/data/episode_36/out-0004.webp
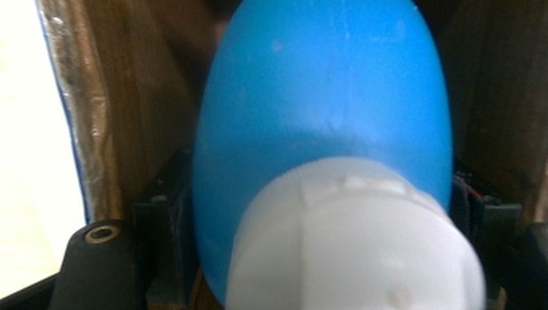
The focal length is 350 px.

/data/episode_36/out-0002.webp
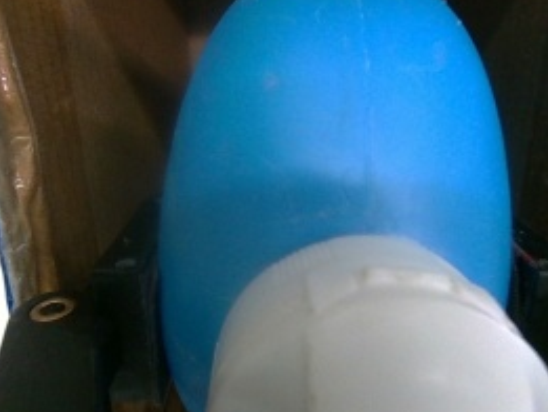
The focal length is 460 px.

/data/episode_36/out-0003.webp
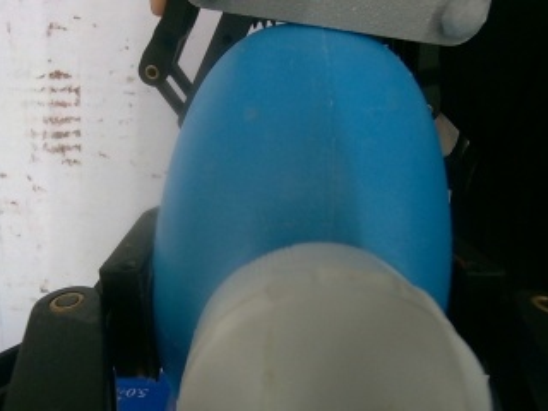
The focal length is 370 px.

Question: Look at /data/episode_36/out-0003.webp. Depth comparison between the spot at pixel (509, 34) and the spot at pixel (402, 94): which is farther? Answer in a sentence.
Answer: When the spot at pixel (509, 34) and the spot at pixel (402, 94) are compared by camera distance, the farther is the spot at pixel (509, 34).

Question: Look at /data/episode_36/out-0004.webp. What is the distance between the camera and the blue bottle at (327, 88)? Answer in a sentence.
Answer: The blue bottle at (327, 88) has a depth from the camera of 2.8 in.

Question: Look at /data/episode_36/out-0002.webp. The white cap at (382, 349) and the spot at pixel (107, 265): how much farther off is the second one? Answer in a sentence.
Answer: The spot at pixel (107, 265) is farther from the camera than the white cap at (382, 349) by 1.0 in.

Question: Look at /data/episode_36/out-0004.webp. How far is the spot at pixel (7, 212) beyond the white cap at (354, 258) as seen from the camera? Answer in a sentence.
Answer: Behind the white cap at (354, 258), at a greater camera distance, sits the spot at pixel (7, 212), by 8.3 in.

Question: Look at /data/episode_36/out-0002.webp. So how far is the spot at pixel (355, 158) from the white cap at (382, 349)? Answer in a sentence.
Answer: The segment joining the spot at pixel (355, 158) and the white cap at (382, 349) has a length of 1.2 in.

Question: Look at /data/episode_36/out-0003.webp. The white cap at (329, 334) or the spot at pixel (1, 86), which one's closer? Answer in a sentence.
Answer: Between the spot at pixel (1, 86) and the white cap at (329, 334), the one closer to the camera is the white cap at (329, 334).

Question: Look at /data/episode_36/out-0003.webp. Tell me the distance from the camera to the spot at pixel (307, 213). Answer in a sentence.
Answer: From where the picture was taken, the spot at pixel (307, 213) is about 2.7 in away.

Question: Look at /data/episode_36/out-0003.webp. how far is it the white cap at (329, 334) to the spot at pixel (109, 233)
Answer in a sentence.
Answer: Going straight from the white cap at (329, 334) to the spot at pixel (109, 233) covers 11.3 in.

